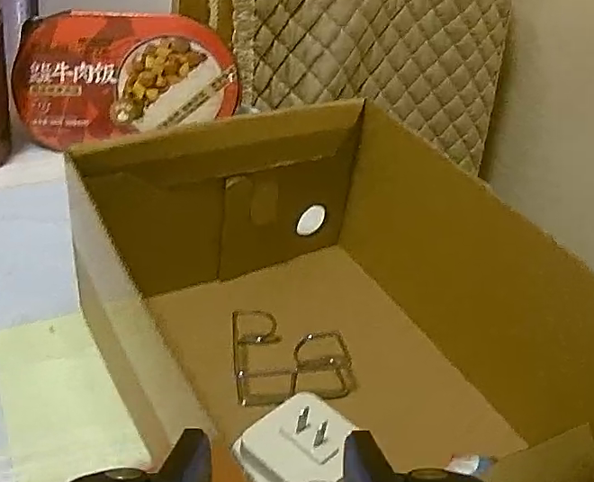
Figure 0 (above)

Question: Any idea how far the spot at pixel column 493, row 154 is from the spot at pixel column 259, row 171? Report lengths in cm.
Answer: roughly 68.0 cm

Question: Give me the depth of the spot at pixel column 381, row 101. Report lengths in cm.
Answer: roughly 82.8 cm

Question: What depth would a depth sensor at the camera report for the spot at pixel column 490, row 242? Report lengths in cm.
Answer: roughly 39.7 cm

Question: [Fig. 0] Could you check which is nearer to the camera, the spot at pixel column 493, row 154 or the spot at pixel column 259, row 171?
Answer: the spot at pixel column 259, row 171

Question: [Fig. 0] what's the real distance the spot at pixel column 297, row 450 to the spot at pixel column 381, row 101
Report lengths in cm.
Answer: roughly 57.0 cm

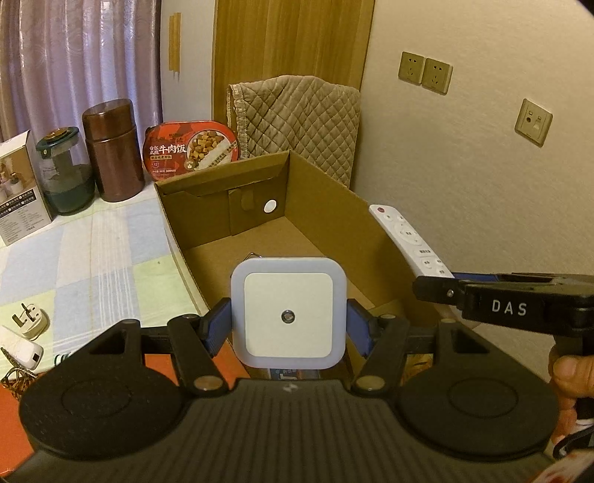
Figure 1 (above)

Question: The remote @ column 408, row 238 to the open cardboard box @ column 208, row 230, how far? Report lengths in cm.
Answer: roughly 30.1 cm

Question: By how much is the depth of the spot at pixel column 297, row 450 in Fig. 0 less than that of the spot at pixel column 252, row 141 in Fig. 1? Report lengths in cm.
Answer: 31.9 cm

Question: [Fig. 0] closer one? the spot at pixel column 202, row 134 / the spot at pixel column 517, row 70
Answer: the spot at pixel column 202, row 134

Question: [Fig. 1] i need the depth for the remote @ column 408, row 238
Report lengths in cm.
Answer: roughly 22.7 cm

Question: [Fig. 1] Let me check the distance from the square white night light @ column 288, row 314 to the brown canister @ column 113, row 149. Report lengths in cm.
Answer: roughly 49.8 cm

